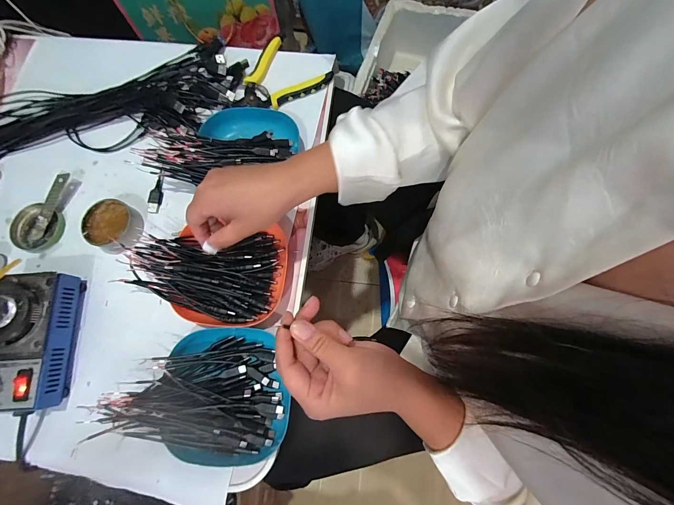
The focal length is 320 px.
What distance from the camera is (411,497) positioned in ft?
2.580

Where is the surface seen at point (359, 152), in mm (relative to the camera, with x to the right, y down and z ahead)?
(22, -97, 305)

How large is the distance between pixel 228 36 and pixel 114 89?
0.421m

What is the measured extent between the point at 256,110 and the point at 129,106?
0.194 meters

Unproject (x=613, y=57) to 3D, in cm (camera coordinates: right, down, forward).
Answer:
(15.1, -10.6, 17.1)

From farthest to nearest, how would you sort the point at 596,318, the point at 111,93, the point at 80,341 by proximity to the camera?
the point at 111,93, the point at 80,341, the point at 596,318

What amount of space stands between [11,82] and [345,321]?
31.87 inches

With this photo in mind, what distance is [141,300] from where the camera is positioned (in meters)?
0.405

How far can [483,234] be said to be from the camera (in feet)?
0.830

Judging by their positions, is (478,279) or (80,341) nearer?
(478,279)

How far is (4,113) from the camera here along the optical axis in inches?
18.78

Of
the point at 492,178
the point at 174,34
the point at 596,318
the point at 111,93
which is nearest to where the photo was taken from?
the point at 596,318

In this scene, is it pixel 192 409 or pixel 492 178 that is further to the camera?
pixel 192 409

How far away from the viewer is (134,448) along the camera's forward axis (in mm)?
363

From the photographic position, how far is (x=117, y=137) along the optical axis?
0.462m

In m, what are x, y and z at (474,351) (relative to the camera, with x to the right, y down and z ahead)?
(0.108, 0.077, 0.247)

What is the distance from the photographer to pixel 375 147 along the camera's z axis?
0.306 m

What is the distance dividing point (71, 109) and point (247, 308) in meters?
0.410

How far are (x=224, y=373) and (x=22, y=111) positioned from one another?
0.513 m

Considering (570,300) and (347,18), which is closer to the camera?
(570,300)

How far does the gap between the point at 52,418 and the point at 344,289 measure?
25.83 inches

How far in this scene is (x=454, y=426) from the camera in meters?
0.271

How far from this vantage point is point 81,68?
0.490 meters
